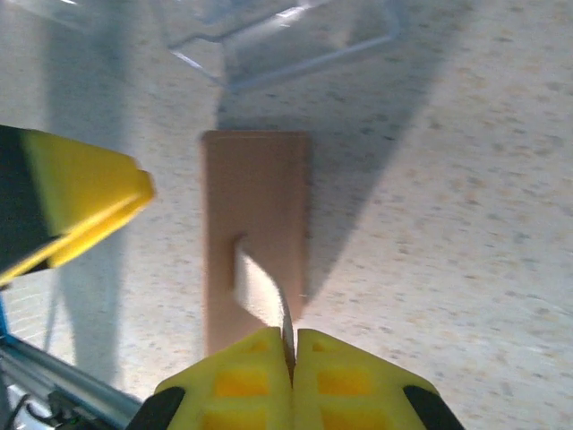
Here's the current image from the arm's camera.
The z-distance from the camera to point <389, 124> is 16.3 cm.
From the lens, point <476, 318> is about 15.6 cm away.
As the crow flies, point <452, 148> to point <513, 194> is 3.0 cm.
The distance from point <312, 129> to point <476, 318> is 12.0 cm.
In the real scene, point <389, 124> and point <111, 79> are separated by 23.3 cm, point to point.
